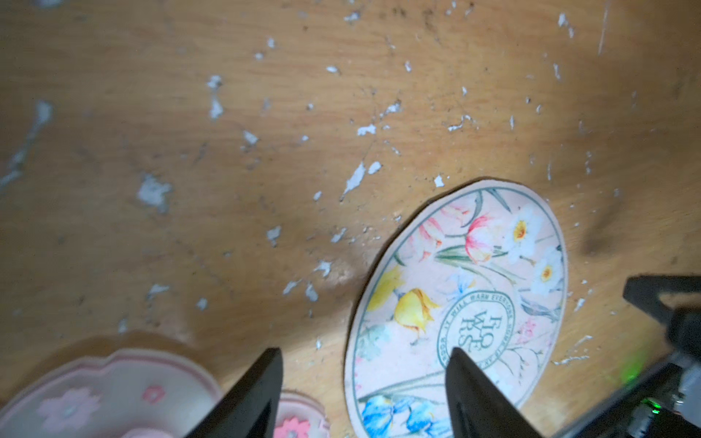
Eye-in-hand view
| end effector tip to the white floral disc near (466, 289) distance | 0.084m |
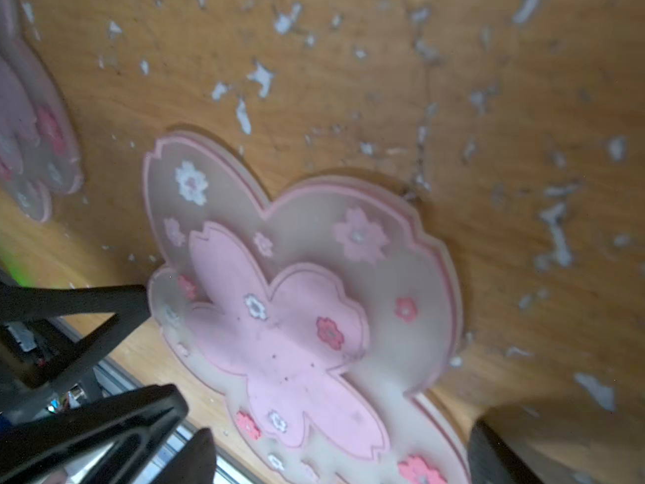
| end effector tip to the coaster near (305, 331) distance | 0.033m |
